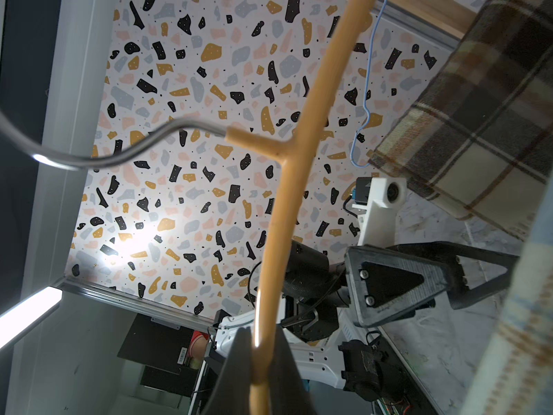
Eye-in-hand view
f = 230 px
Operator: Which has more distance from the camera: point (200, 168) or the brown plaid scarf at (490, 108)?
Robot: Looks like point (200, 168).
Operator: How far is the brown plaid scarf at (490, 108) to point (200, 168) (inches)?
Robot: Approximately 25.4 inches.
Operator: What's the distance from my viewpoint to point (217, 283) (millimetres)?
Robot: It's 789 millimetres away.
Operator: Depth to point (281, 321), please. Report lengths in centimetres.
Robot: It's 36.7 centimetres away.
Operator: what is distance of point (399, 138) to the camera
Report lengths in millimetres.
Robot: Around 363 millimetres.
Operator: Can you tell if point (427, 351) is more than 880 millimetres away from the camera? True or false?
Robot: False
